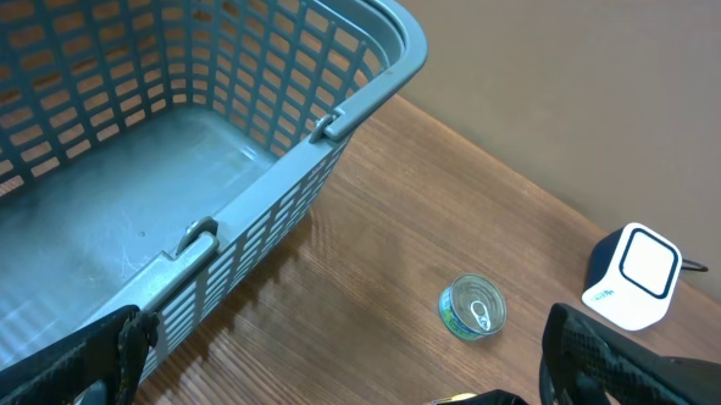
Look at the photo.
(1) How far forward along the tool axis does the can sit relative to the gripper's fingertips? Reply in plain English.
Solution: The approach depth from the fingertips to the can is about 29.6 centimetres.
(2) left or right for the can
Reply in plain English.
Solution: To line up with the can, the gripper must shift right.
